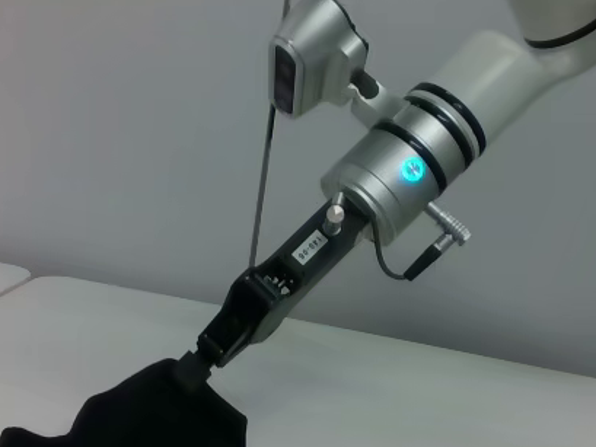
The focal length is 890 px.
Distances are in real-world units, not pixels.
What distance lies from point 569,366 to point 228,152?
35.8 cm

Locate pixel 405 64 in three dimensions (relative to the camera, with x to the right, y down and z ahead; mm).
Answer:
(91, -134, 769)

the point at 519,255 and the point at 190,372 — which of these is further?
the point at 519,255

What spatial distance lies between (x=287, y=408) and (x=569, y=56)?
0.289 m

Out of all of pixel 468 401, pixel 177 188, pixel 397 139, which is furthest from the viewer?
pixel 177 188

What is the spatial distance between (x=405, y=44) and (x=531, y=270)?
224mm

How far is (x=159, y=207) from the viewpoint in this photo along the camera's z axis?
0.827m

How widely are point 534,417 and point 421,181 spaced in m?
0.244

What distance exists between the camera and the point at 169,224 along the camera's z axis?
0.830m

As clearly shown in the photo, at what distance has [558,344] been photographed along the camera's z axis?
2.637ft

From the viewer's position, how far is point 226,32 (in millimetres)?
783

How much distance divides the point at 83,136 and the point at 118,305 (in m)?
0.165

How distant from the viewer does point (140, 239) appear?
837 millimetres

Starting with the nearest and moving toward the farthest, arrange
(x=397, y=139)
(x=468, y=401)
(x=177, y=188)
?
(x=397, y=139) < (x=468, y=401) < (x=177, y=188)

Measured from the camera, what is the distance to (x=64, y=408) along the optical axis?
1.838 feet

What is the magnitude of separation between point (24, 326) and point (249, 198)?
23.8 centimetres

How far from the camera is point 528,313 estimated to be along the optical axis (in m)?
0.802

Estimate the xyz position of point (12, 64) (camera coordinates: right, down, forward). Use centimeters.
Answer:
(-26.2, -14.6, 81.2)

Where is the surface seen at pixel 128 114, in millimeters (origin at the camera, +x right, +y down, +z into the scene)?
(-155, -100, 810)

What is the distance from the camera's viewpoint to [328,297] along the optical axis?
82.4 centimetres

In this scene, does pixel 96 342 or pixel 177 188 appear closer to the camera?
pixel 96 342

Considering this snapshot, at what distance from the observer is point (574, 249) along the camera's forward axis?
0.783 meters

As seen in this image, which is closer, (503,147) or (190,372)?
(190,372)
